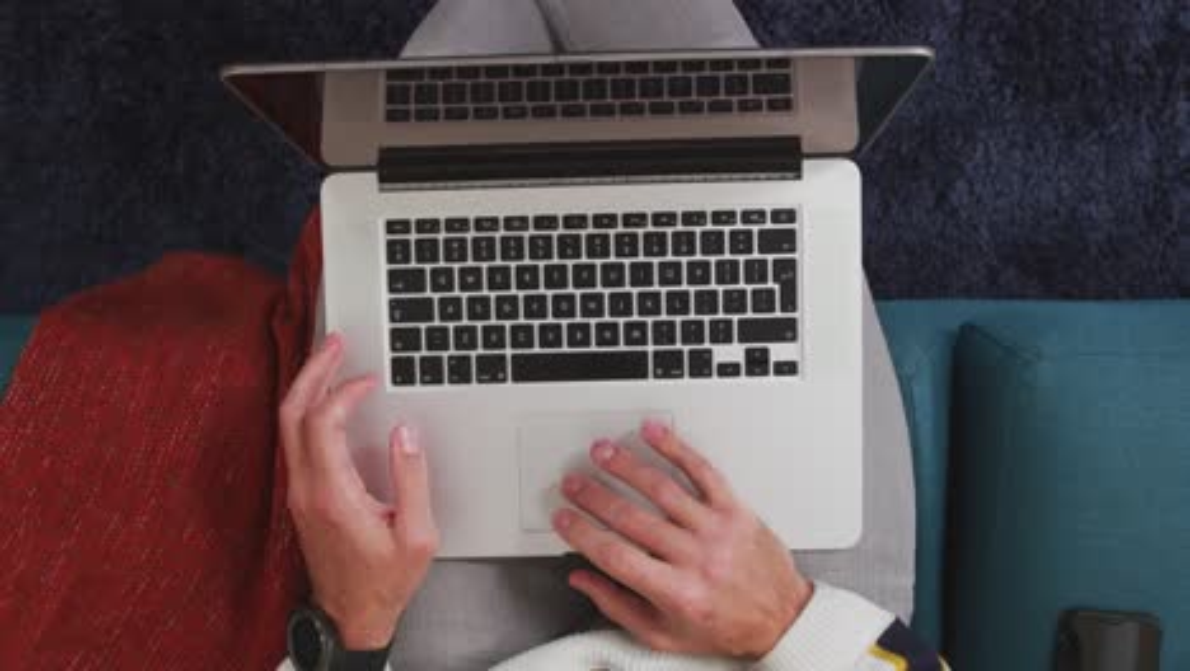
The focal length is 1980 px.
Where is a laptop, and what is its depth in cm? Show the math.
Position in the image: (601, 268)
Opposite edges: (326, 222), (860, 308)
Size in pixels = sqrt((860 - 326)^2 + (308 - 222)^2) = 541 px
Physical size ≈ 35.9 cm
Distance from the camera = focal length * physical size / size in pixels = 1980 * 35.9 / 541 = 131.4 cm
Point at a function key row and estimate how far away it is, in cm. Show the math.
Position in the image: (588, 219)
Opposite edges: (385, 230), (797, 214)
Size in pixels = sqrt((797 - 385)^2 + (230 - 214)^2) = 412 px
Physical size ≈ 27.4 cm
Distance from the camera = focal length * physical size / size in pixels = 1980 * 27.4 / 412 = 131.7 cm
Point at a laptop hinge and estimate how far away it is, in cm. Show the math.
Position in the image: (591, 161)
Opposite edges: (377, 171), (799, 156)
Size in pixels = sqrt((799 - 377)^2 + (171 - 156)^2) = 422 px
Physical size ≈ 27.8 cm
Distance from the camera = focal length * physical size / size in pixels = 1980 * 27.8 / 422 = 130.4 cm
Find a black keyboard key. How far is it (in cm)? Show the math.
Position in the image: (581, 367)
Opposite edges: (512, 367), (647, 364)
Size in pixels = sqrt((647 - 512)^2 + (367 - 364)^2) = 135 px
Physical size ≈ 9.0 cm
Distance from the camera = focal length * physical size / size in pixels = 1980 * 9.0 / 135 = 132.0 cm
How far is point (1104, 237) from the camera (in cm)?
173.3
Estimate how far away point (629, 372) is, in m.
1.32
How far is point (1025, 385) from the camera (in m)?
1.42
